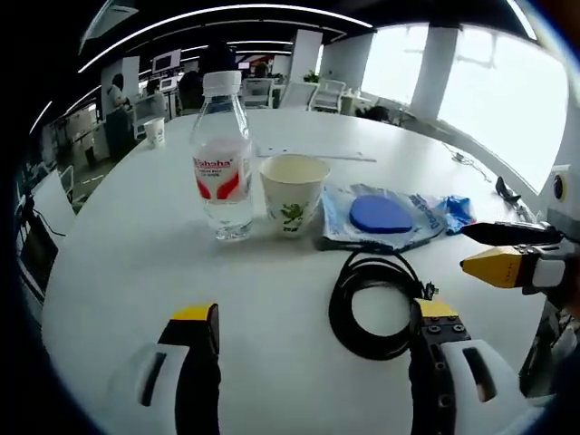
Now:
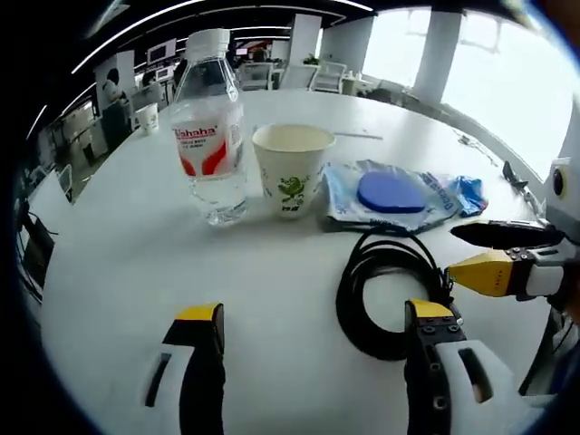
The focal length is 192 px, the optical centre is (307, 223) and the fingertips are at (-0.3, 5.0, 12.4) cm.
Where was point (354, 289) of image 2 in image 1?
[344, 300]
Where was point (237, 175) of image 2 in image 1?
[247, 200]
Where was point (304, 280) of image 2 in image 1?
[302, 292]
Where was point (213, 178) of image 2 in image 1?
[226, 202]
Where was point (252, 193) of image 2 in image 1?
[257, 214]
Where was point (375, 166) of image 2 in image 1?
[367, 189]
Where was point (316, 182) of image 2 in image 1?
[314, 207]
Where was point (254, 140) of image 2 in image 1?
[261, 170]
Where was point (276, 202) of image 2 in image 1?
[279, 223]
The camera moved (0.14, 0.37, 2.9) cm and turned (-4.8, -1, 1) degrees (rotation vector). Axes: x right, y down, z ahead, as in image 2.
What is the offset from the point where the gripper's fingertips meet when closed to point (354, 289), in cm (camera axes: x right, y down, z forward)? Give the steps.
In image 1: (344, 300)
Lens distortion: small
Corrected for the turn = (344, 300) rotated by (4.8, 1, -1) degrees = (348, 281)
Shift in y = 281 − 289 = -8 px, too small to triangulate
Depth ≈ 14.4 cm
Right of the camera ≈ 3.7 cm
Down from the camera ≈ 5.3 cm
Offset = (right, down, depth) − fingertips = (3.7, 5.3, 14.4) − (-0.3, 5.0, 12.4) = (4.0, 0.3, 2.0) cm
Between the fingers? no
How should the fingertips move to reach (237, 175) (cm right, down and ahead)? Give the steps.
In image 1: (247, 200)
Lens distortion: too large to triangulate
Depth ≈ 14.9 cm
Right of the camera ≈ -5.8 cm
Down from the camera ≈ -4.0 cm
Offset = (right, down, depth) − fingertips = (-5.8, -4.0, 14.9) − (-0.3, 5.0, 12.4) = (-5.5, -9.0, 2.5) cm
Between the fingers? no
